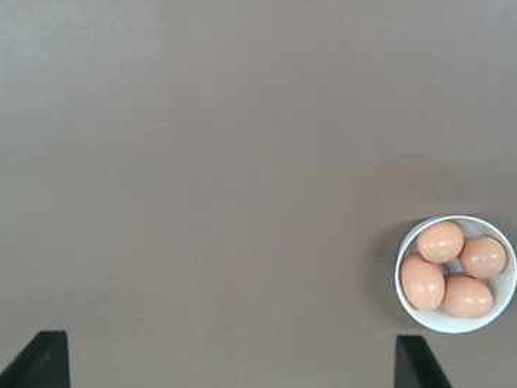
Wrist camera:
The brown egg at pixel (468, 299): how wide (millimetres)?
44 mm
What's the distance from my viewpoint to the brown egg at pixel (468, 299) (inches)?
21.0 in
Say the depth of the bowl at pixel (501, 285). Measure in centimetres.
54.3 cm
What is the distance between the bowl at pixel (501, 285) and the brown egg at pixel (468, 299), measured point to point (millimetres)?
39 mm
